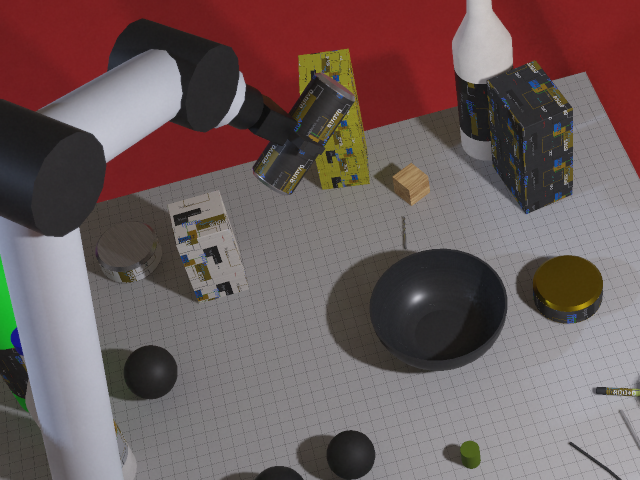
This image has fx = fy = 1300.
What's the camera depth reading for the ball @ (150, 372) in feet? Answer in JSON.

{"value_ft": 5.2}

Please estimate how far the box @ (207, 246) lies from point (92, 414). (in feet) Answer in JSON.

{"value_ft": 1.5}

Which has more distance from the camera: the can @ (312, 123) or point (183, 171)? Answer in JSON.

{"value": "point (183, 171)"}

